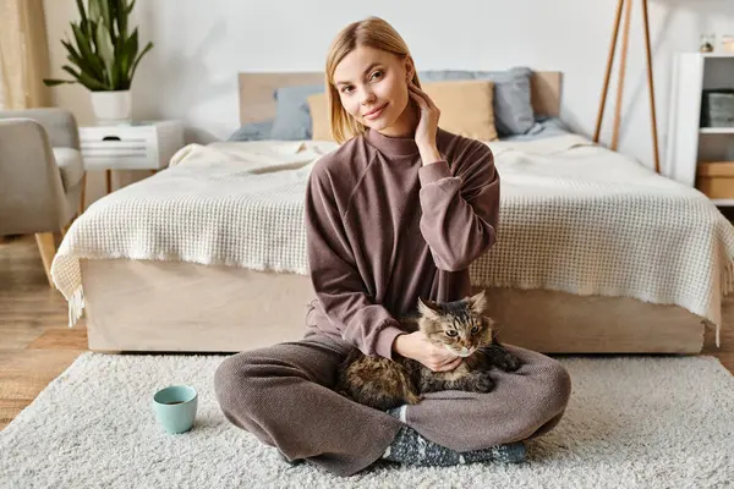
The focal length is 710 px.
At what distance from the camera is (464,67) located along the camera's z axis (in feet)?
12.4

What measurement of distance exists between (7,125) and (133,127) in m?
0.83

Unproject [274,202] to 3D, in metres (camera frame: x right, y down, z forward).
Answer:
(-0.25, -0.11, 1.94)

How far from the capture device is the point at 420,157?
1.55 metres

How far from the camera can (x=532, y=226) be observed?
74.2 inches

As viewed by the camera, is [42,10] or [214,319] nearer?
[214,319]

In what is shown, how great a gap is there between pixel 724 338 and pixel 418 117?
4.30ft

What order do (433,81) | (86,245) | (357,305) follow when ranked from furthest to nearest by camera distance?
(433,81) → (86,245) → (357,305)

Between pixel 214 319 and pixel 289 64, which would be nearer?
pixel 214 319

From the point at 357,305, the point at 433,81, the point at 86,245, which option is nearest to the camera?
the point at 357,305

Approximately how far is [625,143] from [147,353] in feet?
9.37

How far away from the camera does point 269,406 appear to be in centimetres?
135

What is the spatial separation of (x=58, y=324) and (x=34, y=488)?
1.06 metres

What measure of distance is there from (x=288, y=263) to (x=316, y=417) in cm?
63

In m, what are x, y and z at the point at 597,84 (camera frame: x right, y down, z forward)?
(1.23, -0.85, 3.79)

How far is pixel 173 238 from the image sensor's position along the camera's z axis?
193 centimetres

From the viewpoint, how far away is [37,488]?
1.40 m

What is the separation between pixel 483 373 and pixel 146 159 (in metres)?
2.47

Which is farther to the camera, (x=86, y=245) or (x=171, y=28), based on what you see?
(x=171, y=28)

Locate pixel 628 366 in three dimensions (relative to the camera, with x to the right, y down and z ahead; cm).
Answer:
(72, 34, 196)

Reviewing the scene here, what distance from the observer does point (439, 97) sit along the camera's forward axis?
3309mm

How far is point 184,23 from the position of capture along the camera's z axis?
379cm

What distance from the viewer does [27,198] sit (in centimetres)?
268
